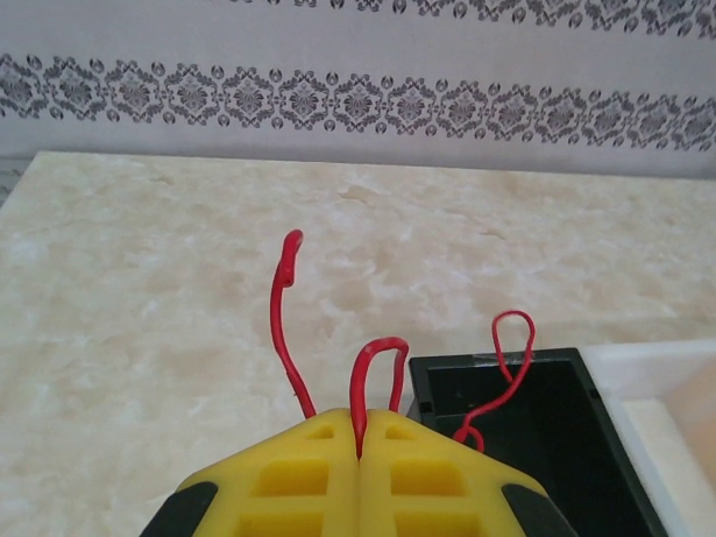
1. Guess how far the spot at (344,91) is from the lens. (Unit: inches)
19.6 in.
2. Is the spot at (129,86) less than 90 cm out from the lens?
Yes.
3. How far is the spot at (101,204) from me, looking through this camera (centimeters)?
46.9 cm.
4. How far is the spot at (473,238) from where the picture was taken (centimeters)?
48.8 cm.
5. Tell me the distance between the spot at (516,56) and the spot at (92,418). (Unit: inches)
20.2 in.
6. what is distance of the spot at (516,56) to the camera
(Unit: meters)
0.480 m.
